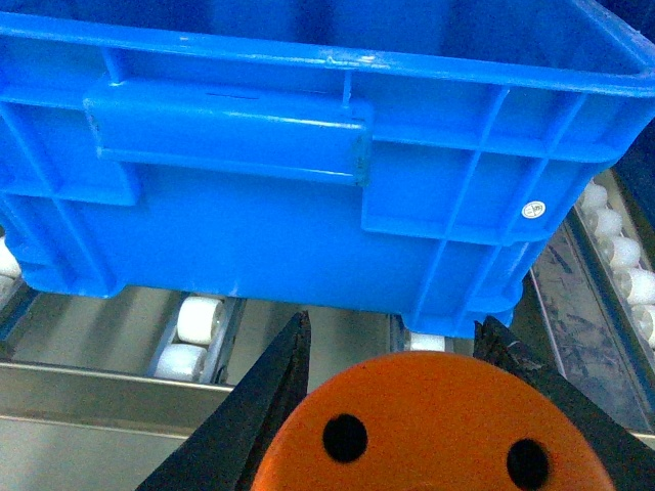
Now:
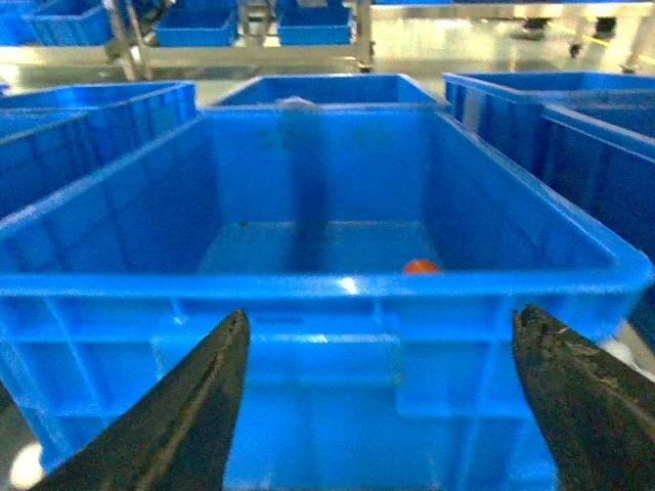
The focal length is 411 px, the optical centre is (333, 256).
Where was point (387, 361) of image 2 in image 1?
[351, 157]
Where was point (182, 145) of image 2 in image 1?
out of view
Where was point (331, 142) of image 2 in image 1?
out of view
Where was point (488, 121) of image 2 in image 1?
out of view
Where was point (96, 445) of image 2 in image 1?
on the gripper
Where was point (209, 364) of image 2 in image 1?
on the gripper
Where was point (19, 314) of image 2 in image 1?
out of view
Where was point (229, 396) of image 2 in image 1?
on the gripper
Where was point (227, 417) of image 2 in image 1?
on the gripper
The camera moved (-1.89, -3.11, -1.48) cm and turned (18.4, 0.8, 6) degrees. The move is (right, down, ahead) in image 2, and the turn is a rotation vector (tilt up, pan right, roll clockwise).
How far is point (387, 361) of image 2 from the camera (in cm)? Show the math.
Same point in image 1: (351, 157)
Lens distortion: small
Without the rotation = (351, 157) rotated by (-18.4, -0.8, -6) degrees = (342, 290)
Disparity in y = 290 − 361 = -71 px
Pixels from centre = 290 − 256 = 34 px
Depth = (focal length × move down − pixels from centre × move ahead) ÷ disparity = (411 × (-3.11) − 34 × (-1.48)) ÷ (-71) = (-1278.21 − (-50.32)) ÷ (-71) = -1227.89 ÷ (-71) = 17.3 cm
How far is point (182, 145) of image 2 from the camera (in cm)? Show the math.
Same point in image 1: out of view, so can't triangulate
Depth ≈ 44.8 cm
